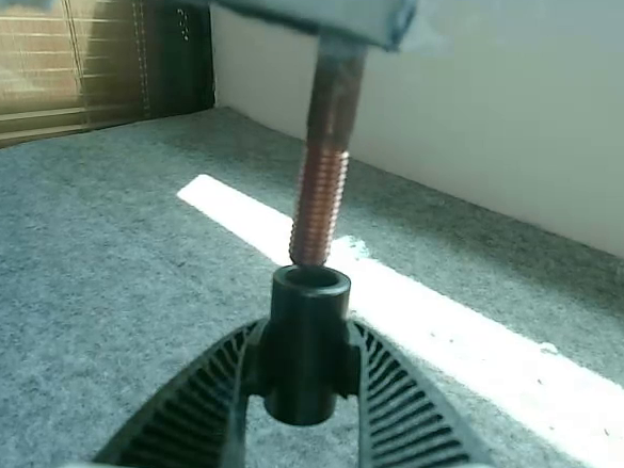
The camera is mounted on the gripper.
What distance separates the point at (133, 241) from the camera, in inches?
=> 16.6 inches
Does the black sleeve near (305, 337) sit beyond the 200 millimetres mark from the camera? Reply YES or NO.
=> NO
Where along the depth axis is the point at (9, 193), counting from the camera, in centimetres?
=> 49.4 centimetres
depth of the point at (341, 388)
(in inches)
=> 4.5 inches
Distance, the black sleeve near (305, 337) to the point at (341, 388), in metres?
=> 0.016 metres
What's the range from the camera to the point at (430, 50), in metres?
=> 0.499 metres
